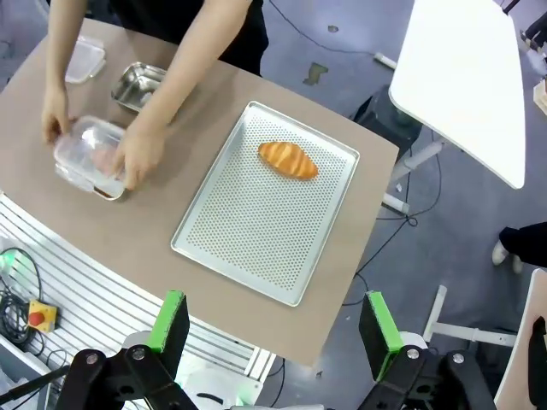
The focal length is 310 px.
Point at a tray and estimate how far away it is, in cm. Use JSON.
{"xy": [249, 222], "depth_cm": 68.4}
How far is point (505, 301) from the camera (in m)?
1.689
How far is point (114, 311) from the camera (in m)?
0.727
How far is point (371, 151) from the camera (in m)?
0.763
